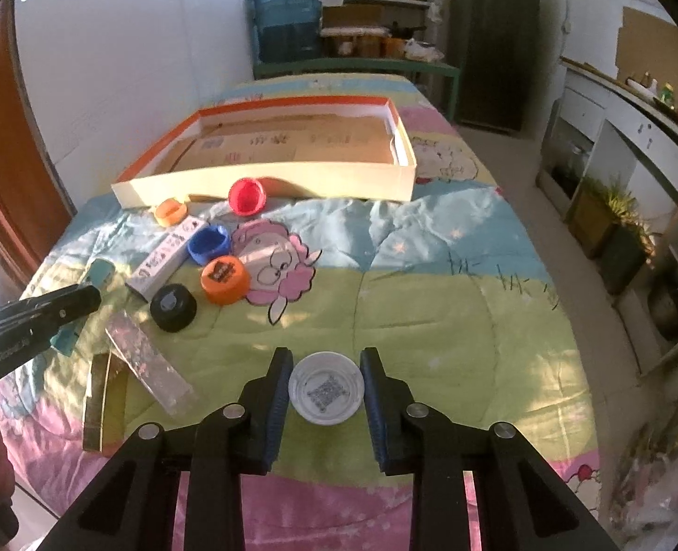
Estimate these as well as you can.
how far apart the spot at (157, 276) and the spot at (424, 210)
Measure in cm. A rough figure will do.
21 cm

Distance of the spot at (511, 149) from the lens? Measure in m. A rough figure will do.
1.58 m

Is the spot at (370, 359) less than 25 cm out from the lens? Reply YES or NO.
YES

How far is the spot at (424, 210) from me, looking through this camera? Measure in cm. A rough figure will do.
22 cm

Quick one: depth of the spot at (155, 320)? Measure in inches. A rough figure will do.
6 in

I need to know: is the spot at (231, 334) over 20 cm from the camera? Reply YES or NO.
NO

